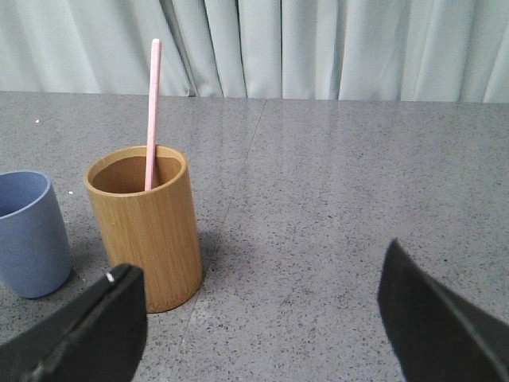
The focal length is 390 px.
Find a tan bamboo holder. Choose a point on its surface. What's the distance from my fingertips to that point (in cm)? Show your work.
Where the fingertips would meet: pixel (261, 289), depth ≈ 11.7 cm
Tan bamboo holder: pixel (147, 227), depth ≈ 30.5 cm
Forward = object depth - fingertip depth = 30.5 - 11.7 = 18.8 cm
Right of the fingertips ≈ -8.4 cm
Down from the fingertips ≈ 0.3 cm
Straight-line distance = √(forward² + right² + down²) = √(18.8² + (-8.4)² + 0.3²) = 20.6 cm
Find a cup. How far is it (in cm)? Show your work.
Position in the image: (34, 244)
Edges: (35, 171), (35, 297)
Size in the image = 297 - 171 = 126 px
Physical size ≈ 11.8 cm
Distance from the camera = focal length × physical size / size in the image = 390 × 11.8 / 126 = 36.5 cm
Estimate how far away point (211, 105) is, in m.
0.76
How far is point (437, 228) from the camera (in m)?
0.44
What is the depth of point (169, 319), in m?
0.35
